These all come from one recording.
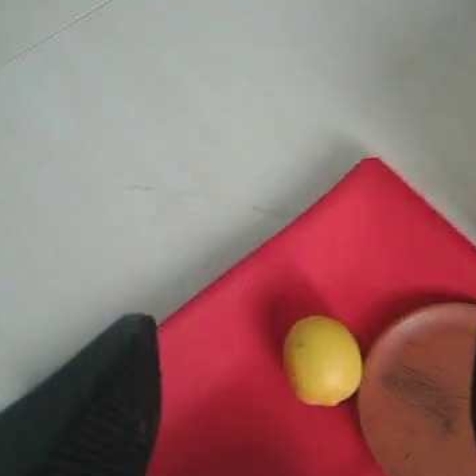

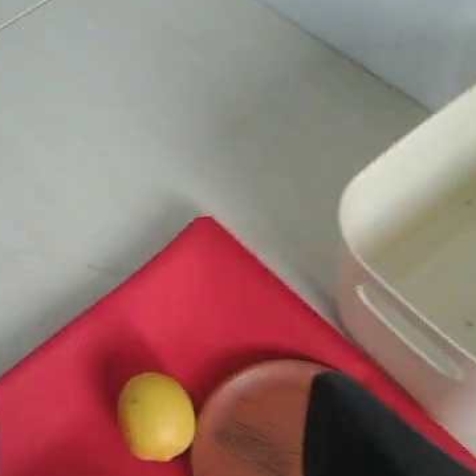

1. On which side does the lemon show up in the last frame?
left
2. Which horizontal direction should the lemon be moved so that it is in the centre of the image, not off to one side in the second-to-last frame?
left
